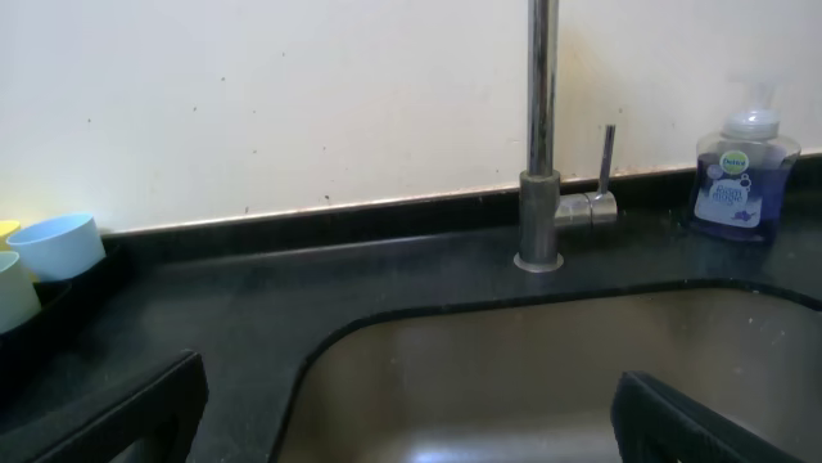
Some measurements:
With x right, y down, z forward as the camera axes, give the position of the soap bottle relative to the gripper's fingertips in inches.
(12.2, -4.2, 11.3)

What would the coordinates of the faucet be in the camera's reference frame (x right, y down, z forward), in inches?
(5.0, -0.8, 14.7)

